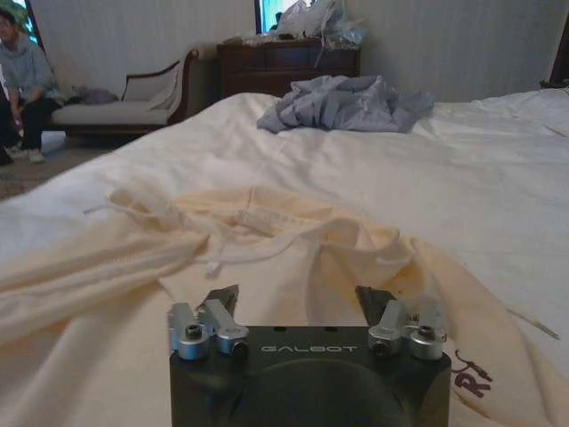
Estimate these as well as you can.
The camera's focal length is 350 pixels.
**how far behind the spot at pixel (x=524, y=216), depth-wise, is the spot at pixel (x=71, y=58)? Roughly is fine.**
Approx. 3204 mm

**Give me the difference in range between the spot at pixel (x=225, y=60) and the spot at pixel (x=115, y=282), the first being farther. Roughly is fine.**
Approx. 2542 mm

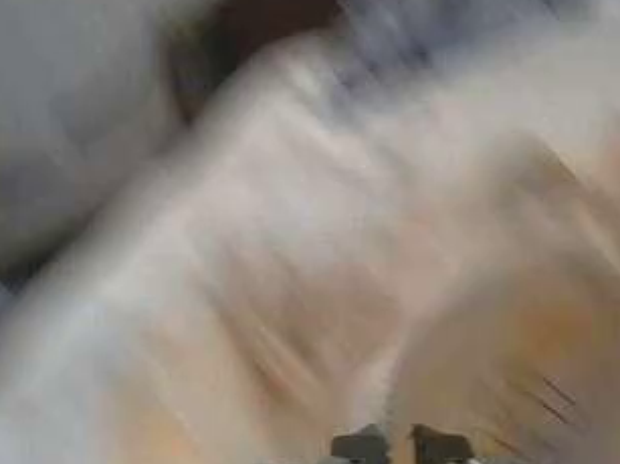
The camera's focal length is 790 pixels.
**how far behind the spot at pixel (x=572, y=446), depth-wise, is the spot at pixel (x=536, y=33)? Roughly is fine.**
Approx. 708 mm

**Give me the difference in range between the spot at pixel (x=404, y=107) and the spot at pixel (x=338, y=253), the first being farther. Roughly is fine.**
Approx. 320 mm

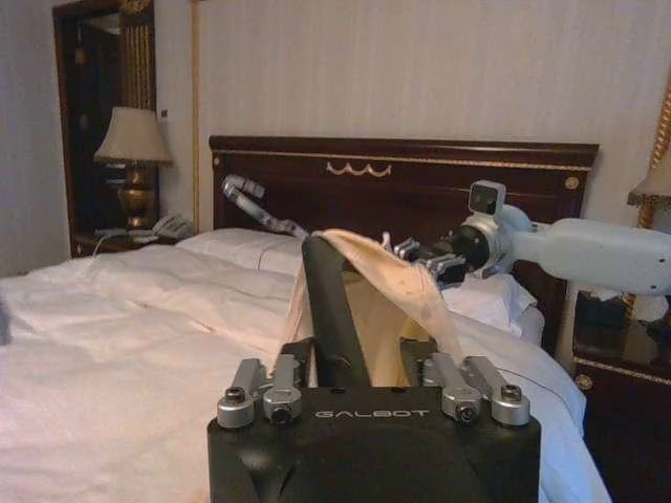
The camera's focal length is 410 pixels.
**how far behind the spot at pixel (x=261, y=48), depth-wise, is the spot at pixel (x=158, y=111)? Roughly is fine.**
Approx. 480 mm

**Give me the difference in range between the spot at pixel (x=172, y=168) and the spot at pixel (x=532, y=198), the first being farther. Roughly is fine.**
Approx. 1084 mm

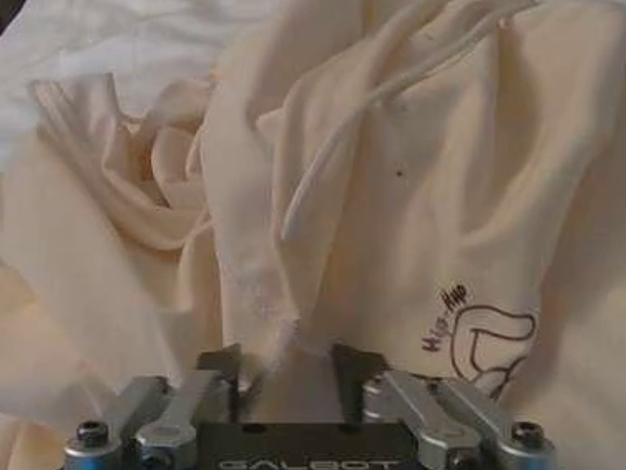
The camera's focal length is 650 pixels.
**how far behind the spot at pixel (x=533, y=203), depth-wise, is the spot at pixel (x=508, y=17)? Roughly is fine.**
Approx. 51 mm

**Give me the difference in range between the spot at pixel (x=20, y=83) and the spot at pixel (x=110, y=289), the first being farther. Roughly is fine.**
Approx. 492 mm

